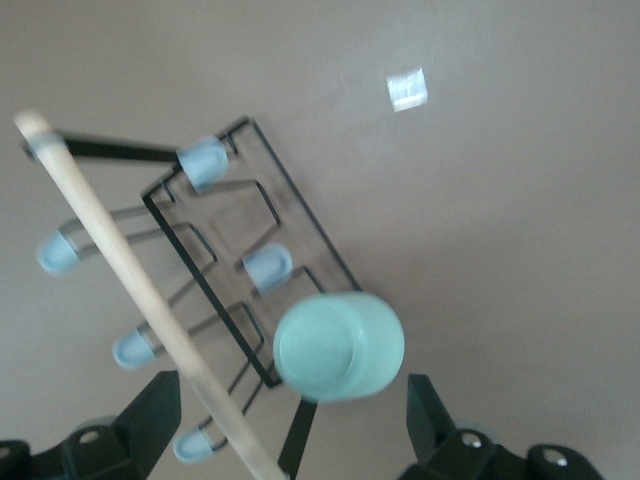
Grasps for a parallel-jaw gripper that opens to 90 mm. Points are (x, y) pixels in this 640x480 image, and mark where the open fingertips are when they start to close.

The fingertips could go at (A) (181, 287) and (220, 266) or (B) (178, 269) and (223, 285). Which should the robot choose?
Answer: A

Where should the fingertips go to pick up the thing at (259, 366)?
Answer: [[198, 296], [220, 283]]

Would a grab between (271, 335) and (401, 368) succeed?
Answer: Yes

